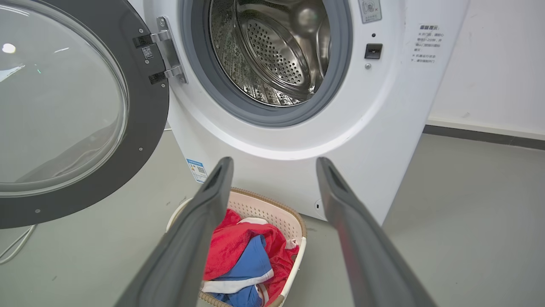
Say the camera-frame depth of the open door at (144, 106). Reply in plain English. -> 44.6 cm.
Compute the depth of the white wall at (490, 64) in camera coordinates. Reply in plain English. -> Roughly 67.2 cm from the viewpoint.
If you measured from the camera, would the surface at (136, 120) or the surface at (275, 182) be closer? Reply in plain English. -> Going with the surface at (136, 120).
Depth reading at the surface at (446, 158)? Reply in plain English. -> Around 77.6 cm.
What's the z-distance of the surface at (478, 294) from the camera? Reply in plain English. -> 44.2 cm, roughly.
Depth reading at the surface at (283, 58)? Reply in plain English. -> The surface at (283, 58) sits about 74.8 cm away.
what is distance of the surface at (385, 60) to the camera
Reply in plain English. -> Depth: 30.9 cm.
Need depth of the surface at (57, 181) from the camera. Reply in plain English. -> Around 38.7 cm.
